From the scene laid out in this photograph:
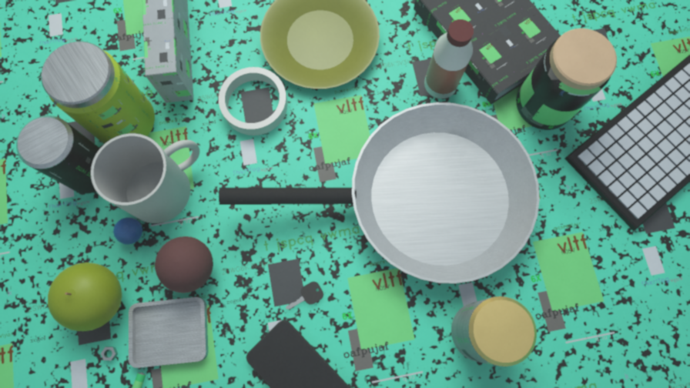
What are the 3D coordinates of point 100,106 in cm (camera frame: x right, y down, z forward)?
(-28.5, -10.2, 63.4)

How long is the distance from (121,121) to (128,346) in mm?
282

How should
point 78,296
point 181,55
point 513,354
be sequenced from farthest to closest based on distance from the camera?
point 181,55 > point 78,296 > point 513,354

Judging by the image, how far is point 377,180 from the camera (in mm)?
741

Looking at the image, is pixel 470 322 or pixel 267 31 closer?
pixel 470 322

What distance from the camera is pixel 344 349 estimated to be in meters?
0.689

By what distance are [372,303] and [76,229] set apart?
407 millimetres

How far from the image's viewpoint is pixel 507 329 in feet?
1.931

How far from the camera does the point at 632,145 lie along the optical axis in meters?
0.744

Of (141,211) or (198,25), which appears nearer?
(141,211)

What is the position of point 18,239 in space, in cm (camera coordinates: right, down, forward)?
(-43.5, 6.1, 72.4)

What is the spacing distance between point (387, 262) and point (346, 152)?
0.538 ft

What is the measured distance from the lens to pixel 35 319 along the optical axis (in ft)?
2.290

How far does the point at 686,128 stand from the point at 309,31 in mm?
546

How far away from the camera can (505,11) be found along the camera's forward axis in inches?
30.38

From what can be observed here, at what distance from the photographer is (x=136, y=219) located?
0.731 m

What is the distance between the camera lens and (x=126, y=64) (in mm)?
790
